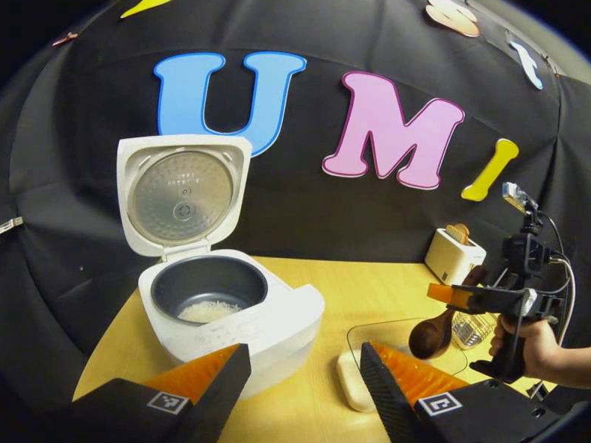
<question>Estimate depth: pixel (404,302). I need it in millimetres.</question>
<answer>589 millimetres.</answer>
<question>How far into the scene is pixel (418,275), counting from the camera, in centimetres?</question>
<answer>74.1 centimetres.</answer>
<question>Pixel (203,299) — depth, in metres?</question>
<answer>0.470 metres.</answer>
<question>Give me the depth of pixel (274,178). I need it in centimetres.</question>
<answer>57.2 centimetres.</answer>
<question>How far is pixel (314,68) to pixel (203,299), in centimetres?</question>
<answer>62.0 centimetres.</answer>
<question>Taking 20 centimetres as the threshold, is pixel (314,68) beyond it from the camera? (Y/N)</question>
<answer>Y.</answer>
